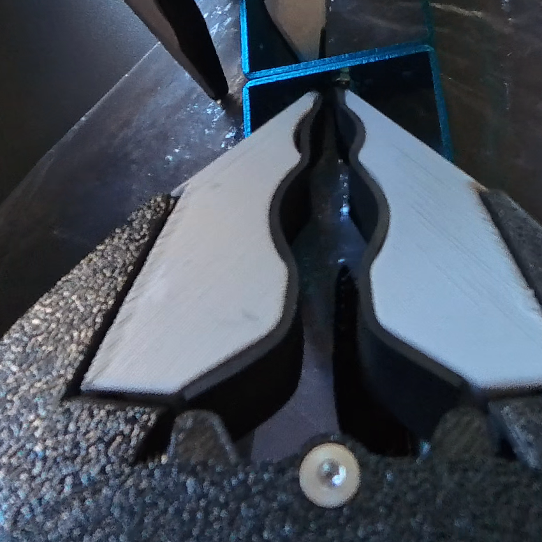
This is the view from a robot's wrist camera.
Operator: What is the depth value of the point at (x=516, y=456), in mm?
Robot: around 61 mm
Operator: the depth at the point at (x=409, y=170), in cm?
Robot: around 9.7 cm
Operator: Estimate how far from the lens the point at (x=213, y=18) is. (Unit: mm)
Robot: around 176 mm
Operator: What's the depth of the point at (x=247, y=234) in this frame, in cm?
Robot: around 8.8 cm
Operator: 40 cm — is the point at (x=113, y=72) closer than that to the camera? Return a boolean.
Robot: true
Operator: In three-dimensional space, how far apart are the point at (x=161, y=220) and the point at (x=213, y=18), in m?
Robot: around 0.118 m
